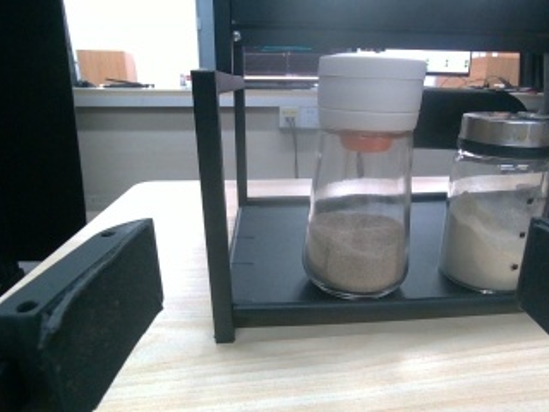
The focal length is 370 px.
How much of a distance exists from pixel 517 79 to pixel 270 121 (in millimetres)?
1549

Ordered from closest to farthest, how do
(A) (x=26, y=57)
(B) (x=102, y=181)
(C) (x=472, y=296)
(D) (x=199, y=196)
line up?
1. (C) (x=472, y=296)
2. (D) (x=199, y=196)
3. (A) (x=26, y=57)
4. (B) (x=102, y=181)

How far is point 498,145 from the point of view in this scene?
0.238m

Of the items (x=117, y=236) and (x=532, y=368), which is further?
(x=532, y=368)

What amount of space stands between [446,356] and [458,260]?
0.259ft

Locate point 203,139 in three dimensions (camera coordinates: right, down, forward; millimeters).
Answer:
(-35, -33, 189)

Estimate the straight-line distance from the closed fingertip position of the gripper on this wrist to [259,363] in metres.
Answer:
0.134

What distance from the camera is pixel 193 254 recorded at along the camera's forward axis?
35.9 centimetres

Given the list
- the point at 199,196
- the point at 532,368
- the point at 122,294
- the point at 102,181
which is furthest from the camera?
the point at 102,181

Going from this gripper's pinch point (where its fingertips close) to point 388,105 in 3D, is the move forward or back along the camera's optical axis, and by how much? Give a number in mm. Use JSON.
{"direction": "forward", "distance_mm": 91}

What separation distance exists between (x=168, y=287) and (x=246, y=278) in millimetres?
68

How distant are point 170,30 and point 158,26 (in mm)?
126

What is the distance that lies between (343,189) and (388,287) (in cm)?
7.3

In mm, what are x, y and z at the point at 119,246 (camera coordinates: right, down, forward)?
(-32, 8, 79)

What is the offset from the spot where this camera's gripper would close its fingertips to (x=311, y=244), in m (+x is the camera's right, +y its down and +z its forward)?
(0.008, 0.019, 0.144)

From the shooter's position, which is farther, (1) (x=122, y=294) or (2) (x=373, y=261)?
(2) (x=373, y=261)

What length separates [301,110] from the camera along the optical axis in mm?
1679

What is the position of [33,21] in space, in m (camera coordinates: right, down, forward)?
(-0.745, -0.573, 1.212)

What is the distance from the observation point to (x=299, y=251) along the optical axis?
0.319 m

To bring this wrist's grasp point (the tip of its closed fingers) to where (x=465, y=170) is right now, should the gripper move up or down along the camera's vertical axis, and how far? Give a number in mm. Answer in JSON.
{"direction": "up", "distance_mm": 33}

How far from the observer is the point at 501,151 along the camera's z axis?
237 mm

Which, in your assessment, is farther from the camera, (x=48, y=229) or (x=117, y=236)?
(x=48, y=229)

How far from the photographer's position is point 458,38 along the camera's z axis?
0.367 m

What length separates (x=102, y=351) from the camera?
0.230 ft

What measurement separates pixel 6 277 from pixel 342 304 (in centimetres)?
148.4

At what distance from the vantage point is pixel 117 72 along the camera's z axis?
4108 mm

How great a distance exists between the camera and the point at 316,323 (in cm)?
24.7
